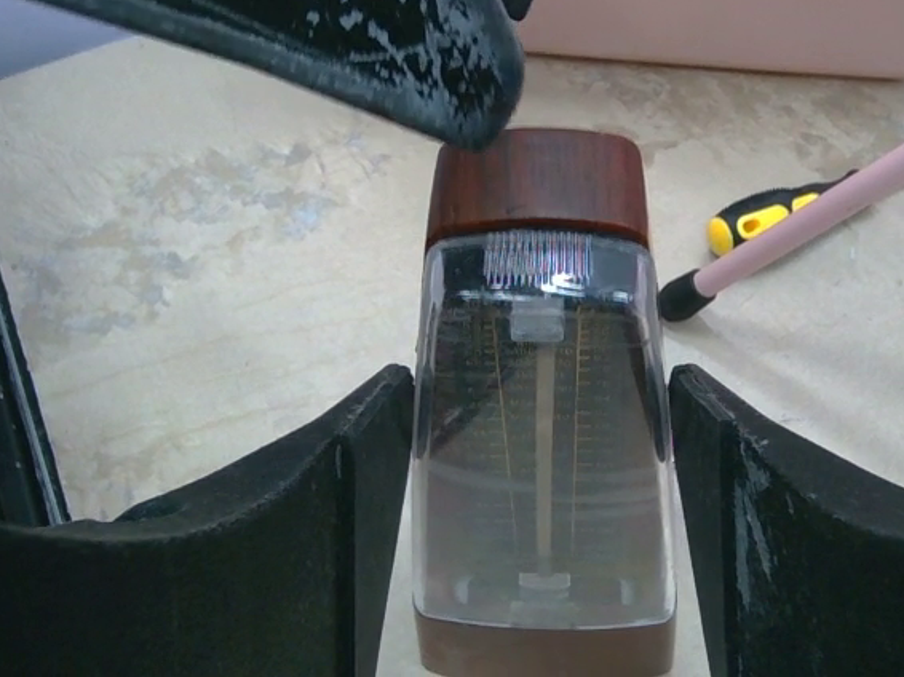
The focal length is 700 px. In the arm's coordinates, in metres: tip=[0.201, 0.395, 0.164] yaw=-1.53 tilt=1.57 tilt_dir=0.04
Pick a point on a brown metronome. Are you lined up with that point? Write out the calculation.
Brown metronome: pixel (539, 471)
Spot straight below the gripper: (542, 377)
Gap right in the picture: about 0.001 m
Gap up in the picture: about -0.028 m
Picture right, in the arm's axes = (cos(yaw), sin(yaw)) = (cos(-1.53), sin(-1.53)) = (0.041, -0.999)
Picture up, in the arm's axes = (-sin(yaw), cos(yaw)) = (0.999, 0.041)
Move = gap right * picture right + gap up * picture up = 0.001 * (0.041, -0.999) + (-0.028) * (0.999, 0.041) = (-0.028, -0.002) m
New position = tip + move = (0.201, 0.395) + (-0.028, -0.002) = (0.173, 0.393) m
Length of the move = sqrt((-0.028)^2 + (-0.002)^2) = 0.028 m
Lined up (within 0.02 m)? 0.028 >= 0.02, so no
